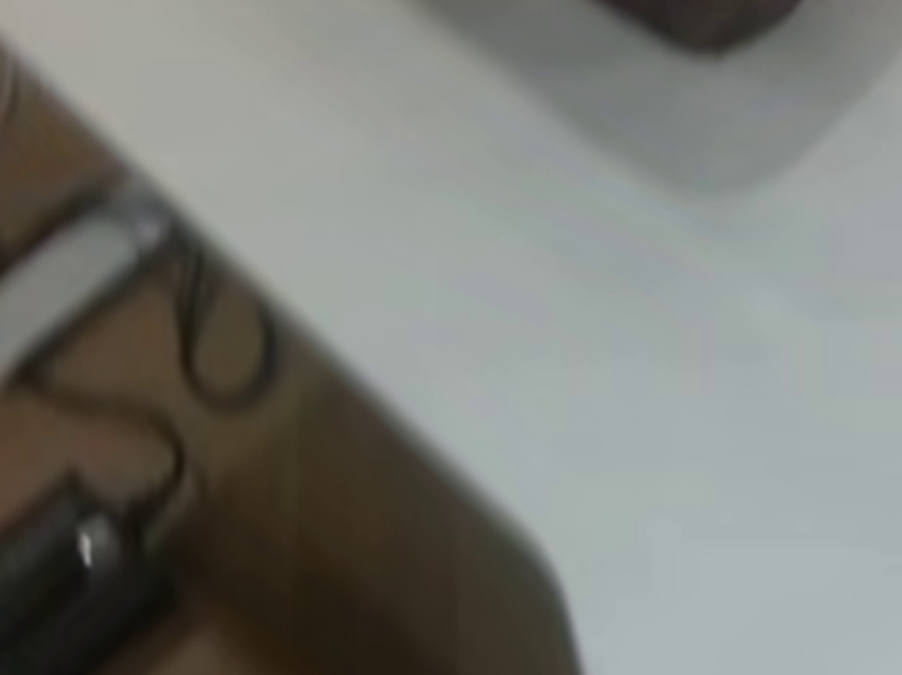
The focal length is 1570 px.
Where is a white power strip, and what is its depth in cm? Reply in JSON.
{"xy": [19, 319], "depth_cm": 138.3}
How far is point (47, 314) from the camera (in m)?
1.39
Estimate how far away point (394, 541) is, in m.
1.35
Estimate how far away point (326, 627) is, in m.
1.32
